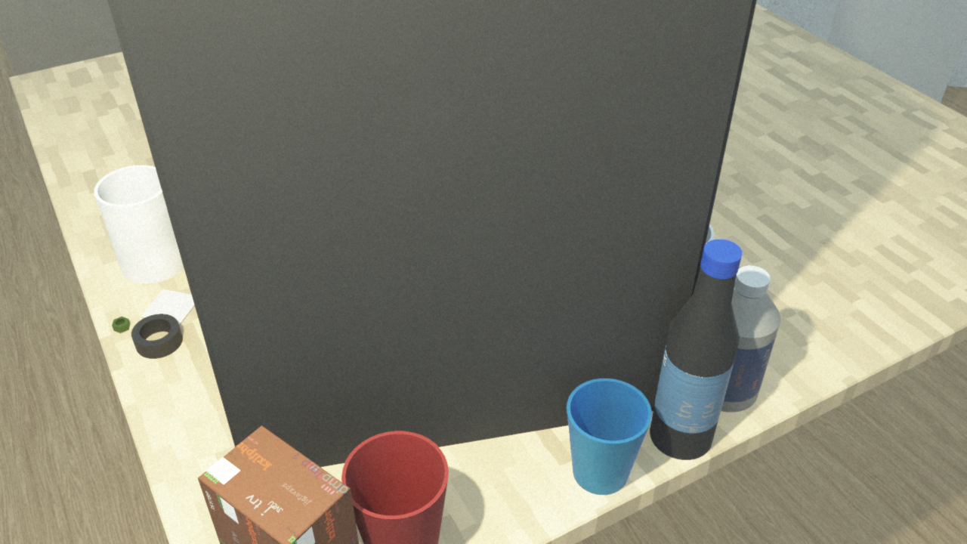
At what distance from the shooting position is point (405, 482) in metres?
0.764

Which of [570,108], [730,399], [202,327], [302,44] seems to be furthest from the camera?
[730,399]

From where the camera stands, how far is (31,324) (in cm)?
223.2

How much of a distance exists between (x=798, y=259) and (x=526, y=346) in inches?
17.46

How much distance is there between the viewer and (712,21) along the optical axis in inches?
24.38

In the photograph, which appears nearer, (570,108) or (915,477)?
(570,108)

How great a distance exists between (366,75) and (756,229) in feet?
2.201

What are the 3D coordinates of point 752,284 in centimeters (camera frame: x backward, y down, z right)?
(-81.0, 1.1, 24.2)

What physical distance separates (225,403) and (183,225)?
19.4cm

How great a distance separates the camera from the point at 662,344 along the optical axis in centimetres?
82.9

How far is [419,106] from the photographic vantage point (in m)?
0.614

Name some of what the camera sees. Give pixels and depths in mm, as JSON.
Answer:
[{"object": "mug", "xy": [139, 224], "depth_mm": 981}, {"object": "cup", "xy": [397, 488], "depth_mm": 768}]

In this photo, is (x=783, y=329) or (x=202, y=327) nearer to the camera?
(x=202, y=327)

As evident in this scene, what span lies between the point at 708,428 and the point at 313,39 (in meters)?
0.497

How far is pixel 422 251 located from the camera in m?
0.698

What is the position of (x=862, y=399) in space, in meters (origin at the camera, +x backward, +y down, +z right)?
(-2.053, 0.290, 0.864)

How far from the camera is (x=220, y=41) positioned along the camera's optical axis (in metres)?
0.555

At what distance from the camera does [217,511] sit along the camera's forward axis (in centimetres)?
66.5
